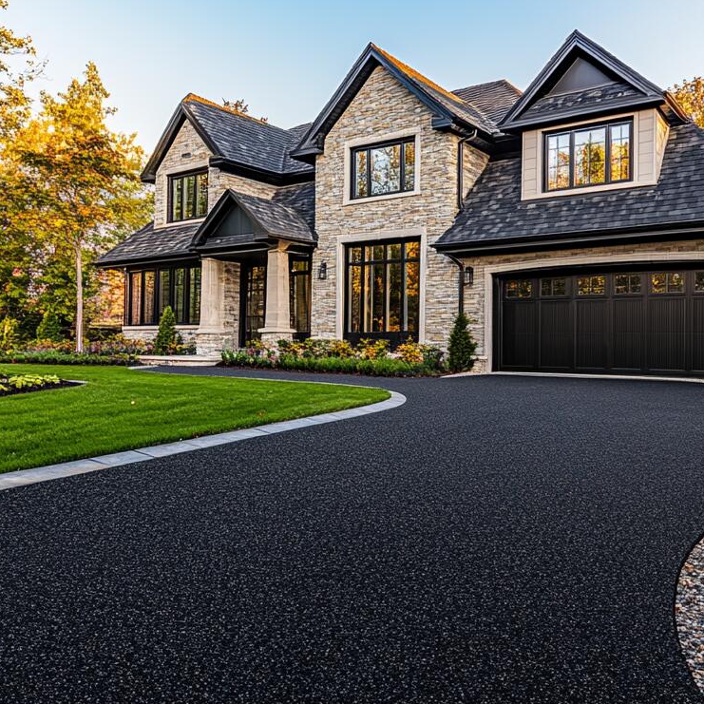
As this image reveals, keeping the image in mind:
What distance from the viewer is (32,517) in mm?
4028

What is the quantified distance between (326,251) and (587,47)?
8554 mm

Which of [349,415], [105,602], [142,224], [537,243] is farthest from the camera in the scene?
[142,224]

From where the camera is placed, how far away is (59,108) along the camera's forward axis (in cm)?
2258

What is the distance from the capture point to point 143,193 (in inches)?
1320

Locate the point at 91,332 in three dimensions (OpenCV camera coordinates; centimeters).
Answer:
(-1024, -80, 2416)

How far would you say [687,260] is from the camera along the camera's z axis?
11905 millimetres

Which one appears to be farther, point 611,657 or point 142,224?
point 142,224

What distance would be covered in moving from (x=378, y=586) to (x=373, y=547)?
19.5 inches

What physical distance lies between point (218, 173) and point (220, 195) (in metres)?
1.00

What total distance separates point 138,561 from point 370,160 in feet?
48.8

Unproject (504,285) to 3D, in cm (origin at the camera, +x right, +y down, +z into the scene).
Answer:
(394, -173, 1469)

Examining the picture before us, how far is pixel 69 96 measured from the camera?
24.6 meters

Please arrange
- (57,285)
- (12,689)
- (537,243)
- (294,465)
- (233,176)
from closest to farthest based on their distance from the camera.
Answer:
(12,689)
(294,465)
(537,243)
(233,176)
(57,285)

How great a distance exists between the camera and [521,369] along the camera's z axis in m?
14.4

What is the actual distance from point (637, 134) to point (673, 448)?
990 cm

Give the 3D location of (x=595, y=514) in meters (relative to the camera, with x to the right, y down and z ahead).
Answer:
(1.63, 1.08, 3.79)

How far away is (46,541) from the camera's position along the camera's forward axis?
11.8ft

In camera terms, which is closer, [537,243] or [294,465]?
[294,465]

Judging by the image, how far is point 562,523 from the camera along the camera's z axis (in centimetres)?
365

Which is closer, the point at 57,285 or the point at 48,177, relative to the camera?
the point at 48,177

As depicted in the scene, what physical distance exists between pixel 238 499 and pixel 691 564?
9.65 ft

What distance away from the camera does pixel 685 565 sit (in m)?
3.02
